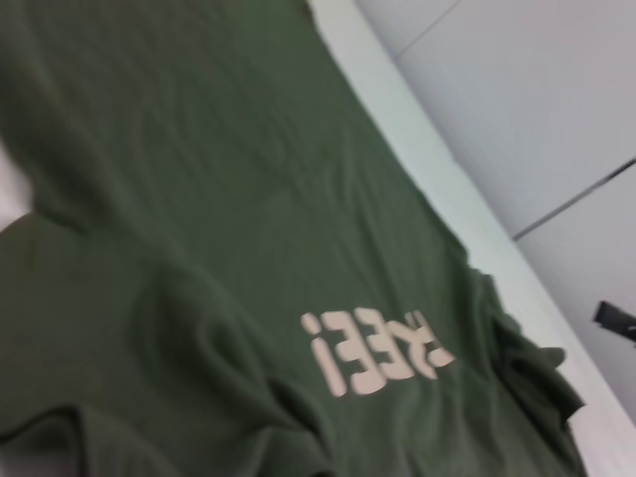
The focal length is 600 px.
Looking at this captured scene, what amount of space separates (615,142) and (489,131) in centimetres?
18.5

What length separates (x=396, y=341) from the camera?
41.1 centimetres

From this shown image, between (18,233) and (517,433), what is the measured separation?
39.3 centimetres

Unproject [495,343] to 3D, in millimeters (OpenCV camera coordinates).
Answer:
(158, 87, 522)

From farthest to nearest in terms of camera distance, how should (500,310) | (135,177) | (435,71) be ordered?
(435,71) → (500,310) → (135,177)

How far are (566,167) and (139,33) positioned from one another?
2.324 ft

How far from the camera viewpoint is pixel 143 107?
13.74 inches

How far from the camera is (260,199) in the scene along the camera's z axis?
1.269 feet

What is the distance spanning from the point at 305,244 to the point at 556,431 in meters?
0.275

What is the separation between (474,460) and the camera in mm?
394

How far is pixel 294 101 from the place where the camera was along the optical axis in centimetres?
54.3

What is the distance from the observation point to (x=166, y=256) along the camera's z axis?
275 millimetres

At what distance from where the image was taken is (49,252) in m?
0.234

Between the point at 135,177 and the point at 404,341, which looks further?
the point at 404,341

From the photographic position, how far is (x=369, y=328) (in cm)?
39.3

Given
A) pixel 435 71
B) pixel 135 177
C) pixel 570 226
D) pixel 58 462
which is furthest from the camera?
pixel 435 71

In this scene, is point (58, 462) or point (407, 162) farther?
point (407, 162)

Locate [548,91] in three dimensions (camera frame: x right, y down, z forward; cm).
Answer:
(36.1, -23.0, 93.3)

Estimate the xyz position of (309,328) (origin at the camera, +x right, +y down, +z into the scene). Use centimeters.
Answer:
(-0.1, 4.8, 34.0)

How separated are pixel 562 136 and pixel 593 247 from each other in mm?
173

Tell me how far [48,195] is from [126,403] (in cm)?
9.5

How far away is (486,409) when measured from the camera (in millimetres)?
447

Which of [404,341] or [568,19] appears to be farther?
[568,19]
